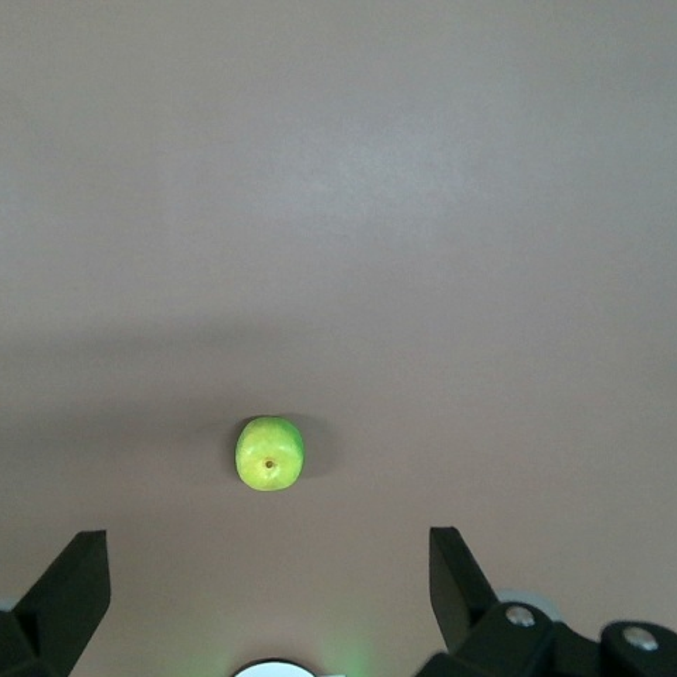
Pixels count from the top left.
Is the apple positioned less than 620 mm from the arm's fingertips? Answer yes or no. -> Yes
